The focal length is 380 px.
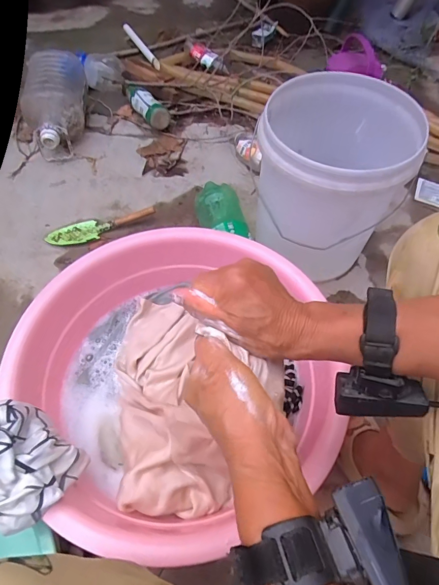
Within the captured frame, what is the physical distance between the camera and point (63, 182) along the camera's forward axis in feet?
3.24

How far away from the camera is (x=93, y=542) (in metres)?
0.42

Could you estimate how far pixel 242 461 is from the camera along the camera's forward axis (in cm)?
25.1

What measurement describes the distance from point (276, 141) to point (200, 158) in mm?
481

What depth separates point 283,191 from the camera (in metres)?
0.64

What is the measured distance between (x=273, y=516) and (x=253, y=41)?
1550 mm

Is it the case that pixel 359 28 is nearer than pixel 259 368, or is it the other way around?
pixel 259 368

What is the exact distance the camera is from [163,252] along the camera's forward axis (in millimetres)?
661

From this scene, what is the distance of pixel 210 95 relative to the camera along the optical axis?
1.14 meters

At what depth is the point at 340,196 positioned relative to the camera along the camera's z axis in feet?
1.98

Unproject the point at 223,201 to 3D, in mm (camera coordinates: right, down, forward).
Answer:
(10, -206, 846)

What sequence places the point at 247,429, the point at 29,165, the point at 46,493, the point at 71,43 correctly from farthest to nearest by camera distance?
1. the point at 71,43
2. the point at 29,165
3. the point at 46,493
4. the point at 247,429

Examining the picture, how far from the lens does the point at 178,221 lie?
924 millimetres

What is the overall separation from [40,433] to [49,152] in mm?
832

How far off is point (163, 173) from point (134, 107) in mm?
250

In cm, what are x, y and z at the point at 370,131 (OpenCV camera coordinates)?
(30.2, -32.4, 75.3)

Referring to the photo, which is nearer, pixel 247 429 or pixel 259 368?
pixel 247 429

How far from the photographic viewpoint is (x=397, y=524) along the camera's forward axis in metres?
0.56

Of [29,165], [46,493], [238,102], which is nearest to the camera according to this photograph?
[46,493]

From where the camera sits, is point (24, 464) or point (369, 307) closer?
point (369, 307)

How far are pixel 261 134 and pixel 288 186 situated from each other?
4.34 inches

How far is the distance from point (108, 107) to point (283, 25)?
728 mm

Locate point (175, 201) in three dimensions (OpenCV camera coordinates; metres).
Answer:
(-0.115, -0.236, 0.972)
